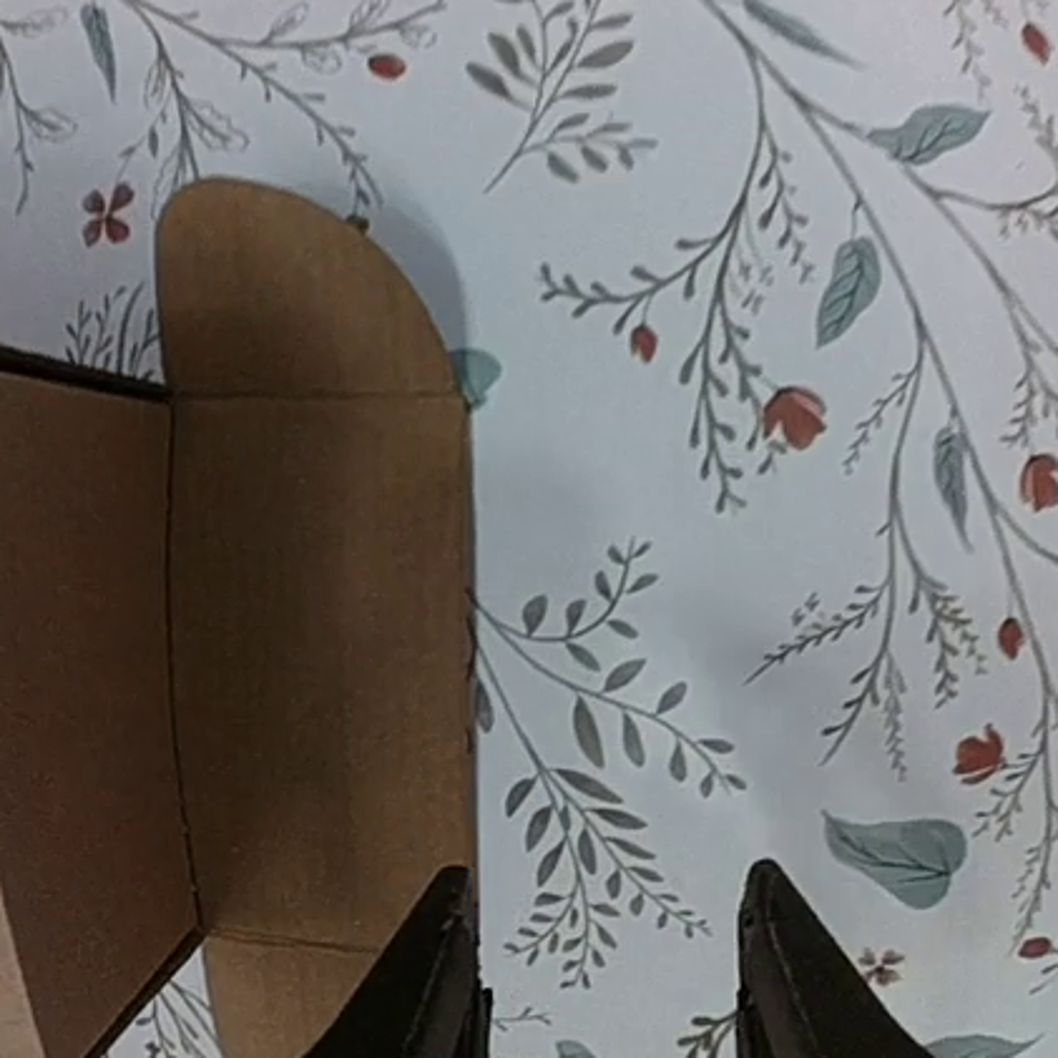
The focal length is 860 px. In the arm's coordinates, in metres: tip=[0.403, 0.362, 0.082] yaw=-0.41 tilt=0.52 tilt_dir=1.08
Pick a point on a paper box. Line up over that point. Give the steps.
Paper box: pixel (131, 642)
Where the gripper would land: (592, 774)
Gap right in the image: about -0.079 m
Gap up in the image: about 0.027 m
Image right, in the arm's axes = (cos(yaw), sin(yaw)) = (cos(-0.41), sin(-0.41)) = (0.917, -0.399)
Image up, in the arm's axes = (-sin(yaw), cos(yaw)) = (0.399, 0.917)
Move = gap right * image right + gap up * image up = -0.079 * (0.917, -0.399) + 0.027 * (0.399, 0.917) = (-0.062, 0.056) m
New position = tip + move = (0.403, 0.362) + (-0.062, 0.056) = (0.341, 0.418) m
Distance to move = sqrt((-0.062)^2 + 0.056^2) = 0.084 m
Lined up before moving (within 0.02 m)? 0.084 >= 0.02, so no
